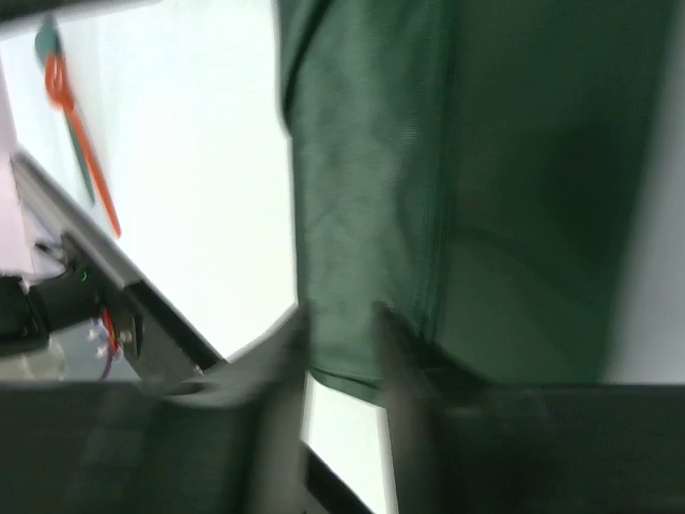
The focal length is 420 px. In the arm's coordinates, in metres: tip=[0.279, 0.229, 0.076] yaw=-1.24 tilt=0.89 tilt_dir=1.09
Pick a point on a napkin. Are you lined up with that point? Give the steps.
Napkin: pixel (514, 161)
Going straight down, the gripper lands at: (425, 269)
Offset right in the image ≈ 0.036 m
Offset up in the image ≈ 0.049 m
Image right, in the arm's axes = (cos(yaw), sin(yaw)) = (cos(-1.24), sin(-1.24)) = (0.325, -0.946)
Image up, in the arm's axes = (-sin(yaw), cos(yaw)) = (0.946, 0.325)
Move = offset right · image right + offset up · image up = 0.036 · (0.325, -0.946) + 0.049 · (0.946, 0.325) = (0.058, -0.018) m
New position = tip + move = (0.279, 0.229) + (0.058, -0.018) = (0.337, 0.211) m
Length of the move = √(0.058² + (-0.018)²) = 0.061 m
Lined up (within 0.02 m)? 0.061 ≥ 0.02, so no
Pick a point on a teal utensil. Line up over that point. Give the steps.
Teal utensil: pixel (46, 44)
Going straight down, the gripper lands at: (425, 269)
Offset right in the image ≈ -0.414 m
Offset up in the image ≈ 0.146 m
Image right, in the arm's axes = (cos(yaw), sin(yaw)) = (cos(-1.24), sin(-1.24)) = (0.325, -0.946)
Image up, in the arm's axes = (-sin(yaw), cos(yaw)) = (0.946, 0.325)
Move = offset right · image right + offset up · image up = -0.414 · (0.325, -0.946) + 0.146 · (0.946, 0.325) = (0.004, 0.439) m
New position = tip + move = (0.279, 0.229) + (0.004, 0.439) = (0.283, 0.668) m
Length of the move = √(0.004² + 0.439²) = 0.439 m
Lined up to begin with (within 0.02 m)? 0.439 ≥ 0.02, so no
